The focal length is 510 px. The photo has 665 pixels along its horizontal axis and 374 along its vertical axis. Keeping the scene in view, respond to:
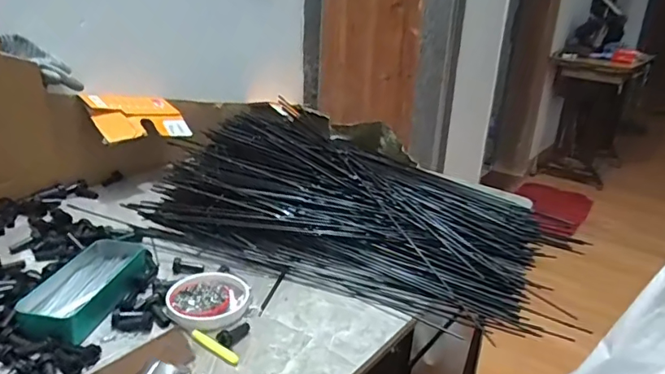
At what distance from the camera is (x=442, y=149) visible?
2.448 meters

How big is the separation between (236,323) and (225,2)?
1.066m

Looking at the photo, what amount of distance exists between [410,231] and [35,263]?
0.488 meters

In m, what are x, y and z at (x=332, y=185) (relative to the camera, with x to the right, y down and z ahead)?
(-0.001, -0.002, 0.773)

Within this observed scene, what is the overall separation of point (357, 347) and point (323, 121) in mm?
768

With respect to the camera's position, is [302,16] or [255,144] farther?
[302,16]

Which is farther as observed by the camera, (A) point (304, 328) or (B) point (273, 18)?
(B) point (273, 18)

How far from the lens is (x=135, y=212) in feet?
2.422

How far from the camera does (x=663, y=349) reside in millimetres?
1201

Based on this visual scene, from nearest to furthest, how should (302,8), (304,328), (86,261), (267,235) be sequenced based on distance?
(304,328)
(86,261)
(267,235)
(302,8)

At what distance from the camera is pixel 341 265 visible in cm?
66.2

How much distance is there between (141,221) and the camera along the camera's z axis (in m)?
0.727

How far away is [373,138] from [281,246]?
2.269ft

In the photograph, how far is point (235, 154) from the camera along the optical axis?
0.850m

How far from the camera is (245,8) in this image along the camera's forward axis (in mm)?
1351

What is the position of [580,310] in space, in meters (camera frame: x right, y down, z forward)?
(1.095, 0.547, 2.239)

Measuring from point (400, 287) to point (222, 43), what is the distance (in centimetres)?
108.7

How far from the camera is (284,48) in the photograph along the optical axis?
1.329m

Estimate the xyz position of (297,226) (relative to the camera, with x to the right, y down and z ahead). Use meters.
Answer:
(-0.049, 0.055, 0.704)

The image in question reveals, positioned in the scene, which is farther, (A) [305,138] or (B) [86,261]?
(A) [305,138]

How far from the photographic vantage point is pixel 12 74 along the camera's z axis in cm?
73.2

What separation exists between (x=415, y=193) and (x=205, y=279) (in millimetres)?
323

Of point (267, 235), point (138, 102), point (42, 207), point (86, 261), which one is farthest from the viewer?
point (138, 102)
